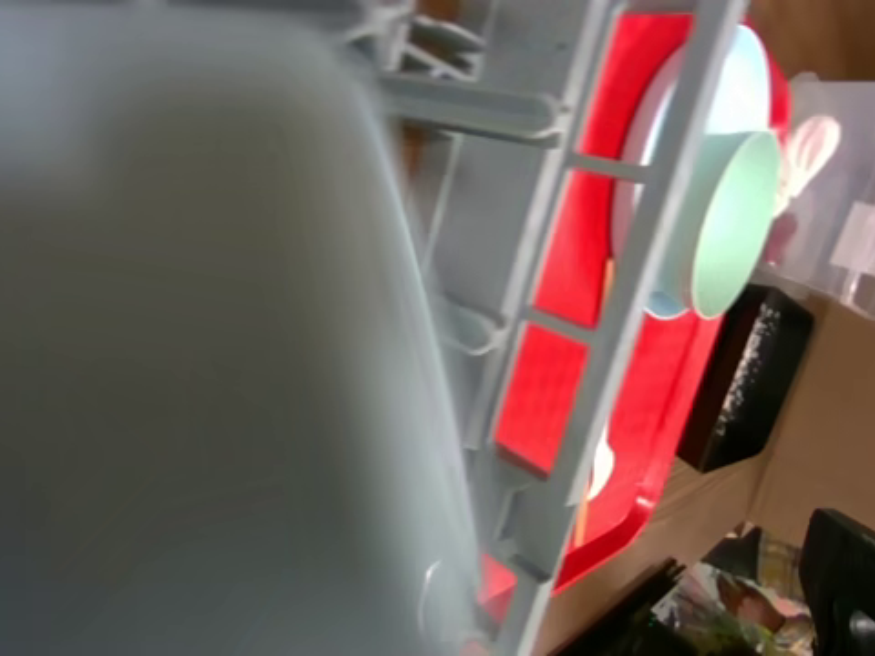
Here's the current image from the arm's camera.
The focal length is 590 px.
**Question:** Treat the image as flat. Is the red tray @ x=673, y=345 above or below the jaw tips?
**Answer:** above

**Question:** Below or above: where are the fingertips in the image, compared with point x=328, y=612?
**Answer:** above

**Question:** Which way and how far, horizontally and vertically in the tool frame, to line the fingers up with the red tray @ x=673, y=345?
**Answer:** right by 0.126 meters and down by 0.152 meters

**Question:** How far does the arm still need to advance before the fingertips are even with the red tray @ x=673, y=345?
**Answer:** approx. 0.358 meters

